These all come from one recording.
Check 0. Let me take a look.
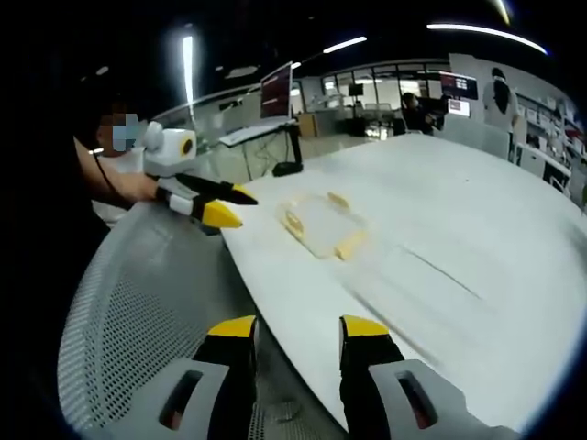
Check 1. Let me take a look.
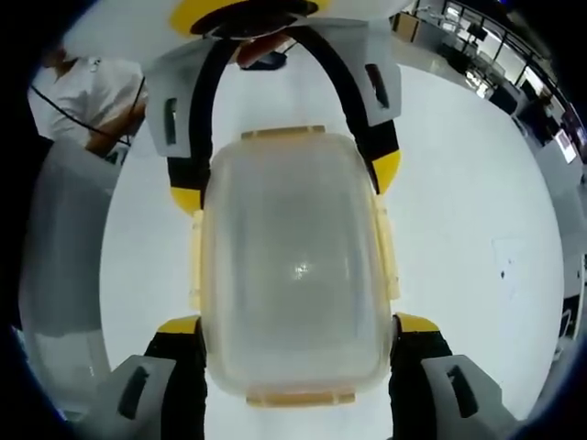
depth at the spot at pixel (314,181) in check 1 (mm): 160
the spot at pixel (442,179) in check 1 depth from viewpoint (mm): 194
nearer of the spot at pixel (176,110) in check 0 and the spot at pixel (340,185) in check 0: spot at pixel (340,185) in check 0
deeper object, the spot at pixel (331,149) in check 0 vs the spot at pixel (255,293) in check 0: spot at pixel (331,149) in check 0
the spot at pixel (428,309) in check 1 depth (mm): 149
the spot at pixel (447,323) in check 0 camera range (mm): 144
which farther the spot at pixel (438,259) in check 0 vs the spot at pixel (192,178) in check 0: spot at pixel (192,178) in check 0
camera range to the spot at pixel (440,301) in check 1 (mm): 150
